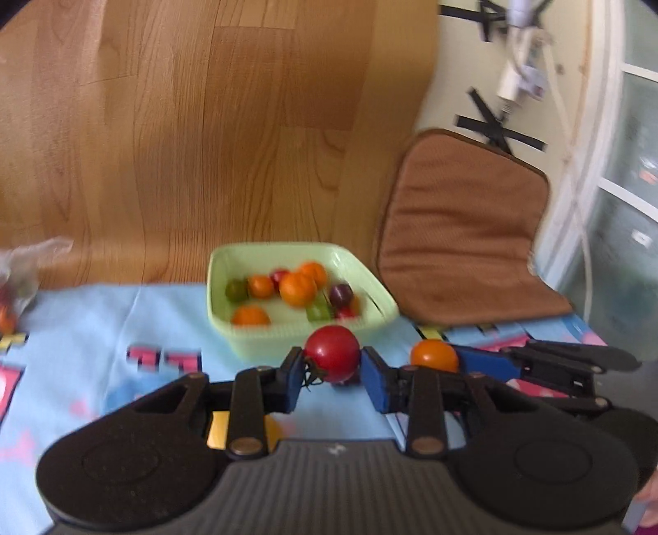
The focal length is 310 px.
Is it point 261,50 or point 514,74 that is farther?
point 514,74

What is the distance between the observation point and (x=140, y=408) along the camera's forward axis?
67 mm

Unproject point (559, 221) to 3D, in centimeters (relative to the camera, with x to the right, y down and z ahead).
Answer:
(48.3, -13.4, 52.5)

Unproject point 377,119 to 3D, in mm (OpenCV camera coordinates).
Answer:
(50, -203, 342)

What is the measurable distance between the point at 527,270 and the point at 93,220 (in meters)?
0.75

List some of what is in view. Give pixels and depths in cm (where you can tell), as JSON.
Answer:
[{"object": "pale green basket", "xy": [263, 345], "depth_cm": 23.8}, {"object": "brown cushion", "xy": [460, 230], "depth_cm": 46.6}, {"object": "orange tomato", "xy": [434, 354]}, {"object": "red tomato", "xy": [332, 357], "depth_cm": 13.9}, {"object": "wooden panel", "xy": [205, 123], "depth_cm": 29.0}]

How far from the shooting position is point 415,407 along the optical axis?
0.08 meters

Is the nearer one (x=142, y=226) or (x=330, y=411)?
(x=330, y=411)

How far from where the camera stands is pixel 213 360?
0.838 ft

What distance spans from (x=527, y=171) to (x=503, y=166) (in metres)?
0.07

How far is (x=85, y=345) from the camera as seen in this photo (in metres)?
0.23

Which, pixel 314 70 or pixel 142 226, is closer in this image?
pixel 314 70

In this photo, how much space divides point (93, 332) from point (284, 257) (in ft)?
0.81

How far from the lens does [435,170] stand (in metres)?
0.40

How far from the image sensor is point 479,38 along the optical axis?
1.006 ft

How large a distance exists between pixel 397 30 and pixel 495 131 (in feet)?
0.76

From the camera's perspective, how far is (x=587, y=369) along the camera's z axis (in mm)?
136

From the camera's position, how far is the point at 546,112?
1.313ft
